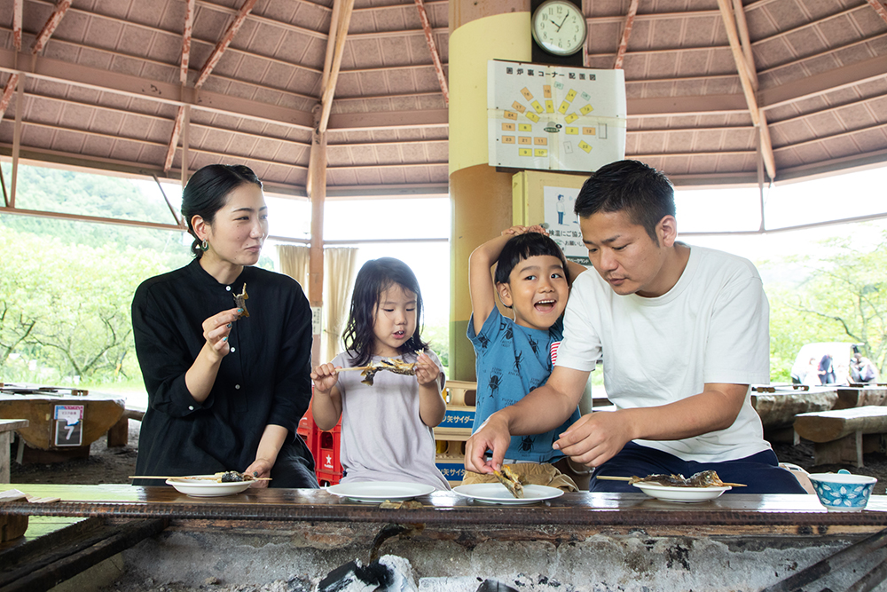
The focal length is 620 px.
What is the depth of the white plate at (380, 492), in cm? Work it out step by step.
Opposite edges: (326, 488), (432, 492)
Physical size ~ 26.8 cm
Apparent size = sqrt((432 - 326)**2 + (492 - 488)**2) = 106 px
Distance = focal length * physical size / apparent size = 620 * 26.8 / 106 = 156.8 cm
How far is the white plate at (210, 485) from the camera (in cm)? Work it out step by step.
Opposite edges: (165, 482), (255, 482)
Physical size ~ 22.3 cm
Apparent size = 255 - 165 = 90 px
Distance = focal length * physical size / apparent size = 620 * 22.3 / 90 = 153.6 cm
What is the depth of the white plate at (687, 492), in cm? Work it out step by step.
Opposite edges: (633, 484), (730, 489)
Physical size ~ 23.6 cm
Apparent size = sqrt((730 - 633)**2 + (489 - 484)**2) = 97 px
Distance = focal length * physical size / apparent size = 620 * 23.6 / 97 = 150.8 cm
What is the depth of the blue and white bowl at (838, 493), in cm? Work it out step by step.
Opposite edges: (810, 479), (877, 479)
Physical size ~ 15.8 cm
Apparent size = 877 - 810 = 67 px
Distance = focal length * physical size / apparent size = 620 * 15.8 / 67 = 146.2 cm
